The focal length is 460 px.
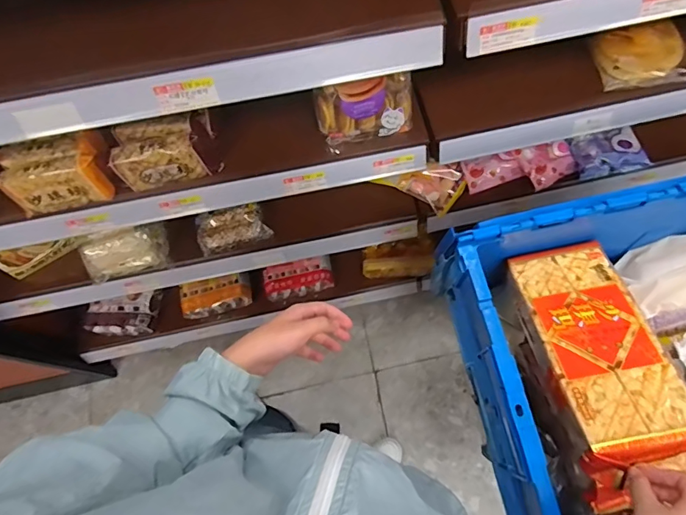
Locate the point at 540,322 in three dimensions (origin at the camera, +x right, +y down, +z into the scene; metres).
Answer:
(0.233, 0.076, 0.533)

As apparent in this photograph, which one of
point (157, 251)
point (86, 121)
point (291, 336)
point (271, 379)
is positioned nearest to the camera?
point (291, 336)

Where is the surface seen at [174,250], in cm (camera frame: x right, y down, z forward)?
(-38.4, -1.7, 107.7)

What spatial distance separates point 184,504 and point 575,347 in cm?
42.2

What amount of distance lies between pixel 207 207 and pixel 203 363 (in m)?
0.344

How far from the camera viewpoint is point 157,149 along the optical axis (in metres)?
0.650

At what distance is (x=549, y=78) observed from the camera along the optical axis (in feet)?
2.418

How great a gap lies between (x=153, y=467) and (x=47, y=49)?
1.410 feet

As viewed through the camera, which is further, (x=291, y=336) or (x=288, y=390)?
(x=288, y=390)

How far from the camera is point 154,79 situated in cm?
49.4

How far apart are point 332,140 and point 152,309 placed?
0.793m

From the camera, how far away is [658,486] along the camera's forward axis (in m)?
0.414

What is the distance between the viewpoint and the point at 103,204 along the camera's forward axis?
71.3 centimetres

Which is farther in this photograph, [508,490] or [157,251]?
[157,251]

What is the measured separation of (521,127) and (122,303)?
3.466 ft

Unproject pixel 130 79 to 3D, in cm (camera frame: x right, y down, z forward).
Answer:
(-22.3, -18.8, 49.2)

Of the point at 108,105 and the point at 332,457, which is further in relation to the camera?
the point at 108,105

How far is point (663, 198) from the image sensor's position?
526 millimetres

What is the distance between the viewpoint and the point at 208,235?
0.944 m

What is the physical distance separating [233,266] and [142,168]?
0.361 m

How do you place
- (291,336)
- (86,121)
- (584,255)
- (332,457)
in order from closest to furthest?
1. (332,457)
2. (291,336)
3. (86,121)
4. (584,255)

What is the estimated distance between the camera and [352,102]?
65.1cm

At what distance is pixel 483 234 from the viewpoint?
531mm
